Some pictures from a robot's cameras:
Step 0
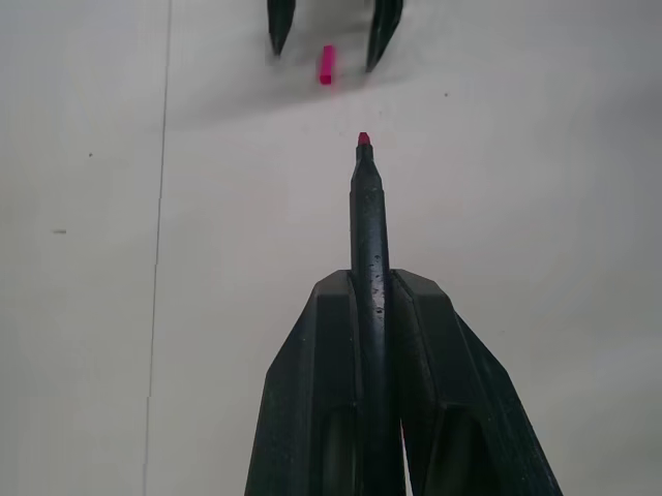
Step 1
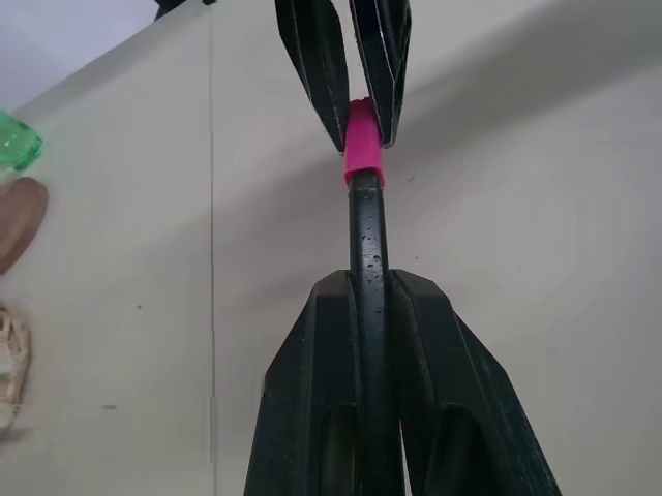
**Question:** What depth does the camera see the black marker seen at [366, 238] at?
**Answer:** The distance between the camera and the black marker seen at [366, 238] comes out to 0.10 m.

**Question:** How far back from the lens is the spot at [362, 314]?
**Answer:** The spot at [362, 314] appears at a camera distance of 0.09 m.

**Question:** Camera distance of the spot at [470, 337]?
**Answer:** In this image, the depth of the spot at [470, 337] is roughly 0.07 m.

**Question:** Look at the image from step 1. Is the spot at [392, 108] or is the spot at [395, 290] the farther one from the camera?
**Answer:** Measured from the camera, the farther of the spot at [392, 108] and the spot at [395, 290] is the spot at [392, 108].

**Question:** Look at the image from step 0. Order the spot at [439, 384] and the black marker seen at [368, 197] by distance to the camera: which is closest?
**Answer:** The nearer to the camera, of the spot at [439, 384] and the black marker seen at [368, 197], is the spot at [439, 384].

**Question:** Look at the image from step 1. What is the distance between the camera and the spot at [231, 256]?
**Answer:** The picture puts the spot at [231, 256] at a depth of 0.29 m.

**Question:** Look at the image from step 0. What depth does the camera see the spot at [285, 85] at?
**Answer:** The spot at [285, 85] has a depth from the camera of 0.31 m.

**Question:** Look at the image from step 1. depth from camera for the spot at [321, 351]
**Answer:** The spot at [321, 351] has a depth from the camera of 0.07 m.

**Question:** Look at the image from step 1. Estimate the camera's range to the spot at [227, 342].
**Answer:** Relative to the camera, the spot at [227, 342] sits at a depth of 0.26 m.

